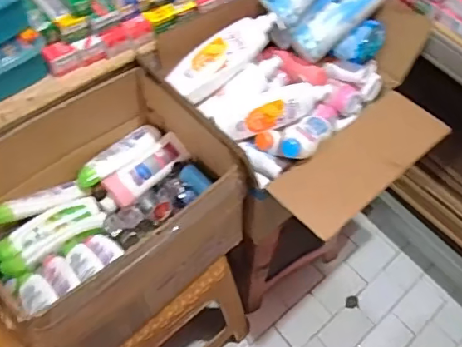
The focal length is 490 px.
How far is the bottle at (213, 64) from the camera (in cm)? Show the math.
Opposite edges: (178, 92), (272, 14)
True span: about 22.5 cm
Apparent span = sqrt((272 - 178)^2 + (92 - 14)^2) = 122 px
Depth = focal length * true span / apparent span = 490 * 22.5 / 122 = 90.4 cm
